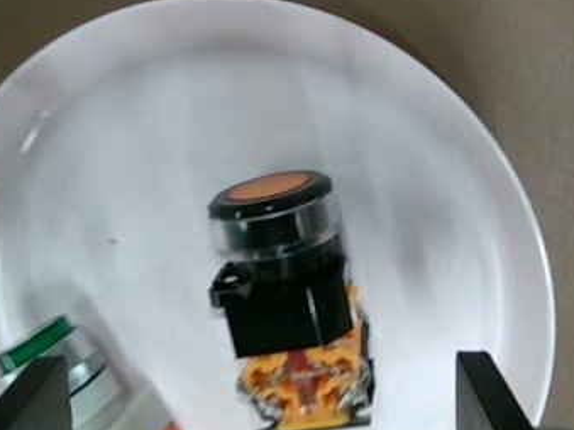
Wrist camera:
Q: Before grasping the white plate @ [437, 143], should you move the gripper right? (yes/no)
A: yes
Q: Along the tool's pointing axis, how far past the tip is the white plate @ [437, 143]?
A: about 26 mm
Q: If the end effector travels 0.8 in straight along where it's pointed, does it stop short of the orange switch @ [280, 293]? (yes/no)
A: no
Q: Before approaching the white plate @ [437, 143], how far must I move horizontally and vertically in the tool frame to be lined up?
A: 48 mm to the right, 52 mm up
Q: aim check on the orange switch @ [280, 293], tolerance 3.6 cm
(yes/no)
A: yes
